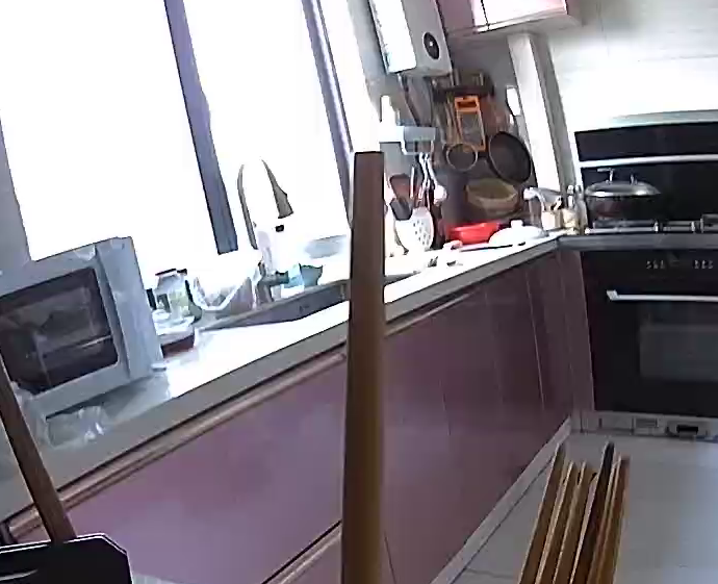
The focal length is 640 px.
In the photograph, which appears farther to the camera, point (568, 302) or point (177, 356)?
point (568, 302)

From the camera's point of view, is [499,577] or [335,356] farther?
[499,577]

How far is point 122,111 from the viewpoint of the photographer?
65.99 inches

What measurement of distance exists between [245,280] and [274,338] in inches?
20.34

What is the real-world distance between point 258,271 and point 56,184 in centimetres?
58.4

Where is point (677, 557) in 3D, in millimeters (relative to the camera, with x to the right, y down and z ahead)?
(884, 665, 1478)

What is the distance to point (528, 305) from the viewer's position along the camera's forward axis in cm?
206.3

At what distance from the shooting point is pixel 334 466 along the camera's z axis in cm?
117.7

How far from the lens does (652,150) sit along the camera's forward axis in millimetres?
2421

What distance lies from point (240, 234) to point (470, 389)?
84.9cm

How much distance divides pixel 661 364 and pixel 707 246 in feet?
1.601

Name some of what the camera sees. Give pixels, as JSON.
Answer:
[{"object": "lighter wooden chopstick", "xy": [363, 435]}]

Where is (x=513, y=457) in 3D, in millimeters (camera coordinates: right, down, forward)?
(490, 506, 1927)

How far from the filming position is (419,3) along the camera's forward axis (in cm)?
253.2

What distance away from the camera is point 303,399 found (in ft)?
3.680

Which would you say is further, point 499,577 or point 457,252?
point 457,252

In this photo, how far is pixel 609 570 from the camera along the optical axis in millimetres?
193

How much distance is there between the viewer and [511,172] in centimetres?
282.2
